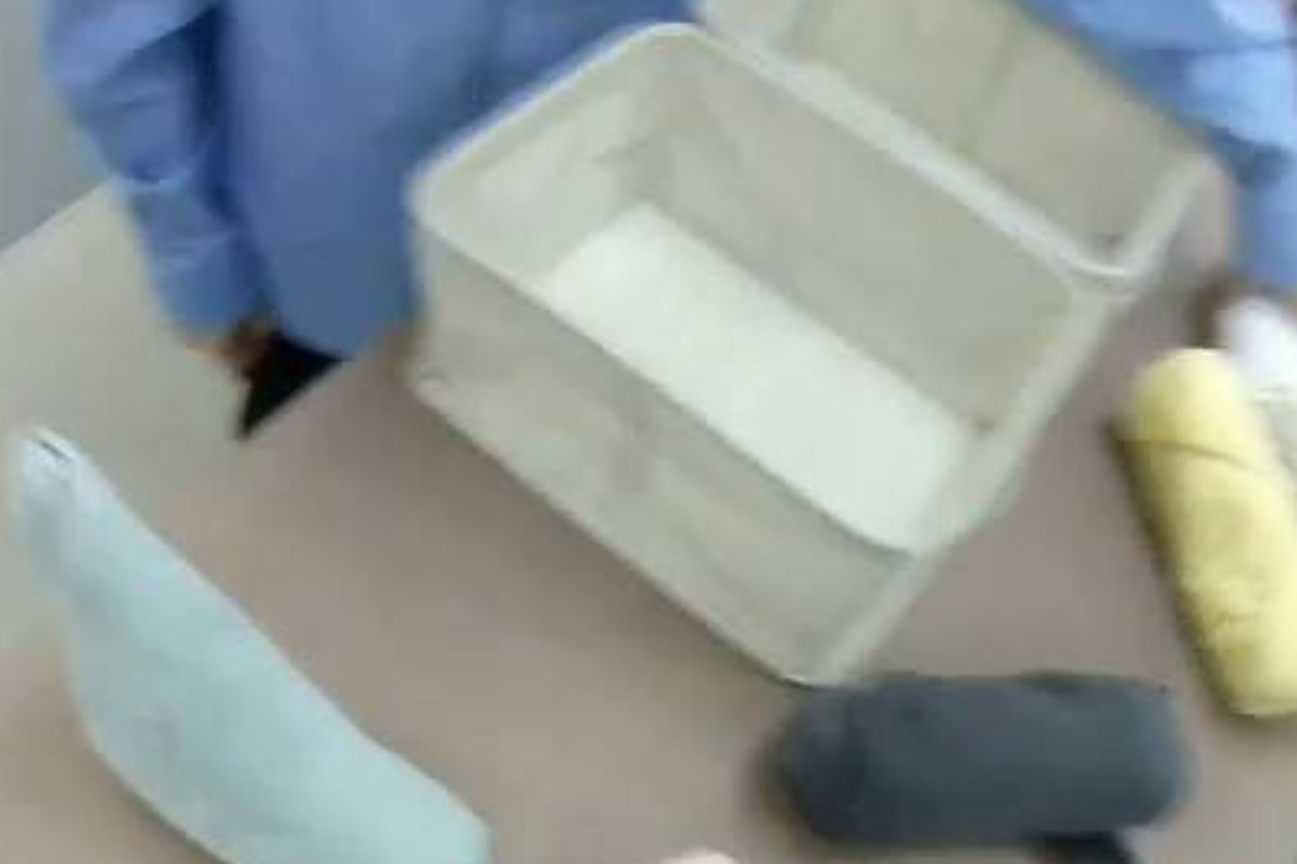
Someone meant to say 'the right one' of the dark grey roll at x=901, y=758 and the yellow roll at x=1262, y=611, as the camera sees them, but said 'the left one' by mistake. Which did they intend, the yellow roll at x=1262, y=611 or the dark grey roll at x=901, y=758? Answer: the yellow roll
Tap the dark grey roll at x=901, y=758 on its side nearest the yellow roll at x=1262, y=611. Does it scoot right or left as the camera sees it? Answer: left
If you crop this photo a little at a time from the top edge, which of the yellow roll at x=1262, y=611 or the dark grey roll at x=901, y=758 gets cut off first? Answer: the yellow roll
